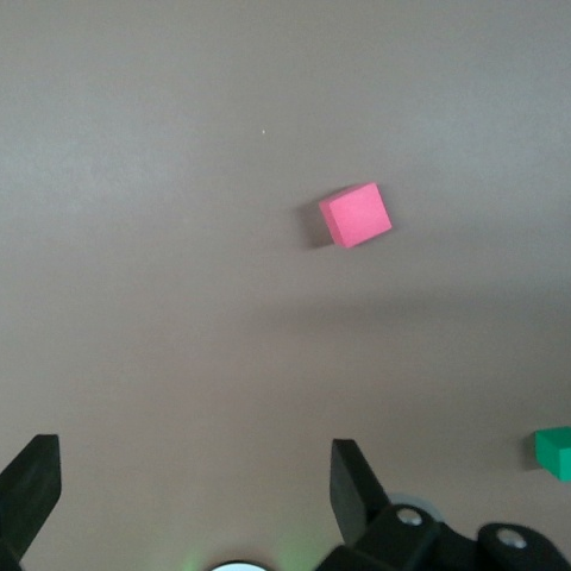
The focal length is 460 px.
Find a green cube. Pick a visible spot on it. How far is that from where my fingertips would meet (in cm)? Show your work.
Where the fingertips would meet: at (196, 464), depth ≈ 16.4 cm
Green cube: at (566, 452), depth ≈ 61.7 cm
Ahead = object depth - fingertip depth = 61.7 - 16.4 = 45.3 cm
Right of the fingertips ≈ 47.2 cm
Down from the fingertips ≈ 15.7 cm
Straight-line distance = sqrt(ahead^2 + right^2 + down^2) = sqrt(45.3^2 + 47.2^2 + 15.7^2) = 67.3 cm
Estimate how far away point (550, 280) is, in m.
0.618
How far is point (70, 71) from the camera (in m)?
0.569
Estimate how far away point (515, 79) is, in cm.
56.7
